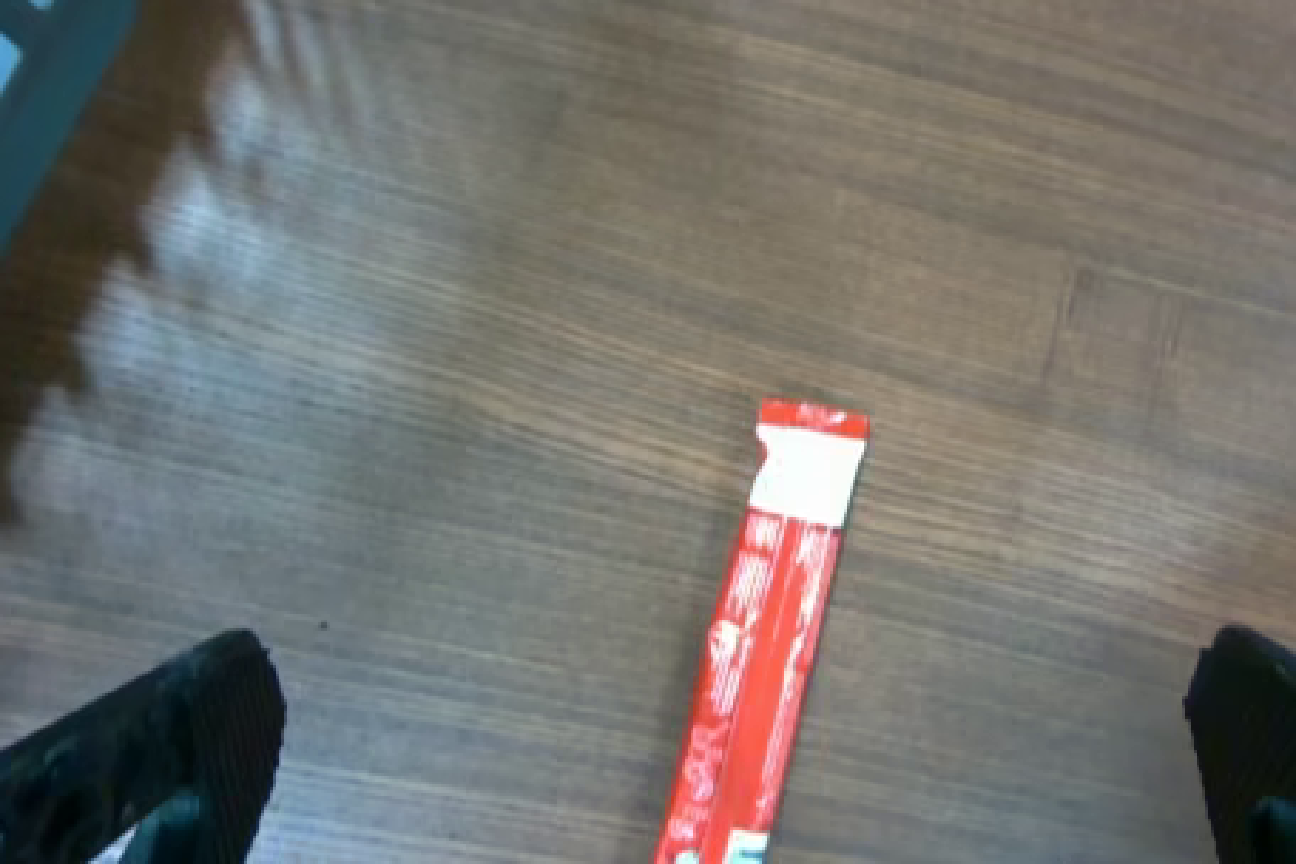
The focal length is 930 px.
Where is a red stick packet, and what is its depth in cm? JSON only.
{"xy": [811, 436], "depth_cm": 25.9}
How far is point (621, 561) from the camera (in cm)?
25.6
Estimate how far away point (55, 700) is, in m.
0.232
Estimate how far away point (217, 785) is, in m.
0.084
